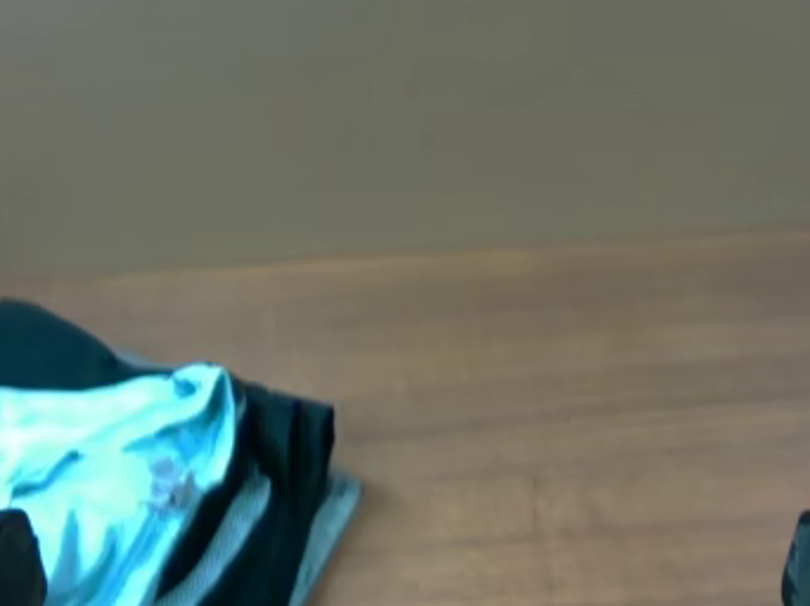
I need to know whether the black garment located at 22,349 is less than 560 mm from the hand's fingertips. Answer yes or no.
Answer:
Yes
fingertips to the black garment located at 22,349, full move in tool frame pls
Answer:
230 mm to the left, 158 mm down and 307 mm forward
